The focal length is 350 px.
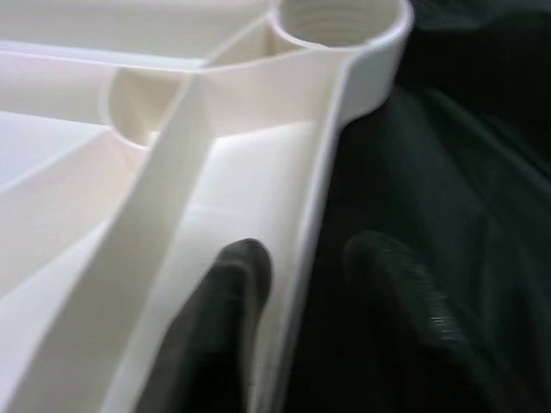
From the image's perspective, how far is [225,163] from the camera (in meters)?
0.166

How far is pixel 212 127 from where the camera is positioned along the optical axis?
6.78 inches

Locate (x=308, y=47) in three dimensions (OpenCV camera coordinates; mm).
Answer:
(12, -68, 150)

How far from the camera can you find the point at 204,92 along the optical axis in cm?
16.1

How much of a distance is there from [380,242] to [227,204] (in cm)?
8.2

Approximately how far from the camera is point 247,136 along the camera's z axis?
6.83 inches

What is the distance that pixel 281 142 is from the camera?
0.550 ft

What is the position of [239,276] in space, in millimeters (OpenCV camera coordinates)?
(-8, 14, 73)

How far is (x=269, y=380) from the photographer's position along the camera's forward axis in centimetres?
7.6

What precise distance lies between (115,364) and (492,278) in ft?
0.426

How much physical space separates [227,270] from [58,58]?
157 millimetres

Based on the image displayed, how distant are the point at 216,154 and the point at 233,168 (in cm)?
1.3

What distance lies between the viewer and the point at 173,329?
6.6cm

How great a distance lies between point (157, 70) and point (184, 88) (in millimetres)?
22

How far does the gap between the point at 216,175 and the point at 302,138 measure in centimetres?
4.4

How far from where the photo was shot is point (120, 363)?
11.5 centimetres

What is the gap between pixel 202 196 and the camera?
0.513ft

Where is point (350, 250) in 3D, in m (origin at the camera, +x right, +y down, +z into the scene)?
(0.020, 0.012, 0.100)
